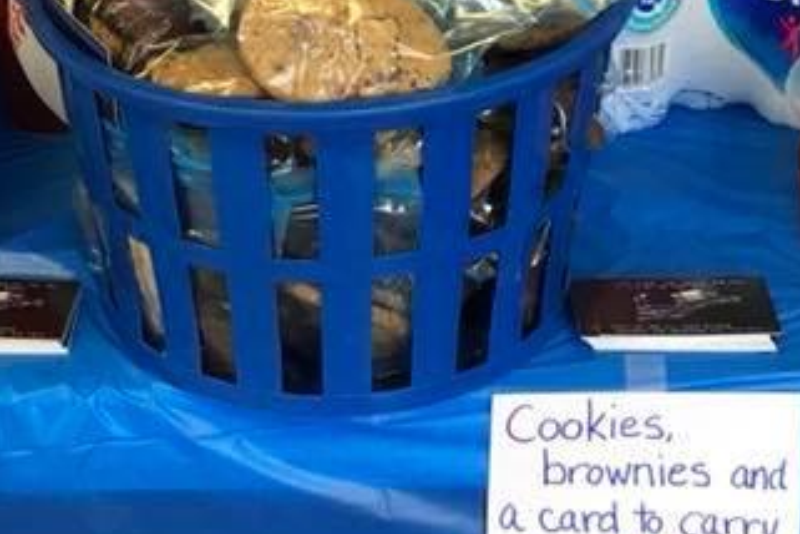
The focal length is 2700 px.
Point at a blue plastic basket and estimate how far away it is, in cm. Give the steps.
Location: (330, 223)
Edges: (85, 218), (569, 228)
Size in pixels = √((569 − 85)² + (228 − 218)²) = 484 px
Physical size ≈ 22.7 cm
Distance from the camera = focal length × physical size ÷ size in pixels = 2700 × 22.7 ÷ 484 = 126.6 cm
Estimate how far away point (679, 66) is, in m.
1.536
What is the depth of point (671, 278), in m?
1.396
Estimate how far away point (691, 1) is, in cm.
150.9
